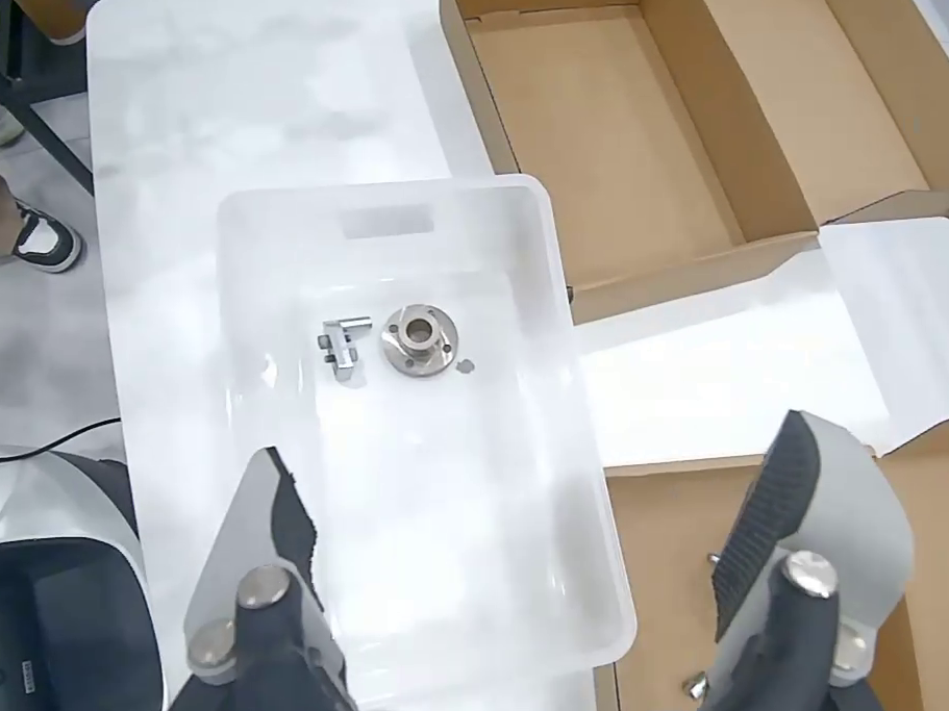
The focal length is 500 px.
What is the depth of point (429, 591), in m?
0.345
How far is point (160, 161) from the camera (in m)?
0.382
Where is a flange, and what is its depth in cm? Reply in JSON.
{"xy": [419, 336], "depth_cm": 38.1}
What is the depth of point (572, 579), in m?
0.347
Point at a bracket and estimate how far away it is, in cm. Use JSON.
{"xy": [339, 347], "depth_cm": 36.0}
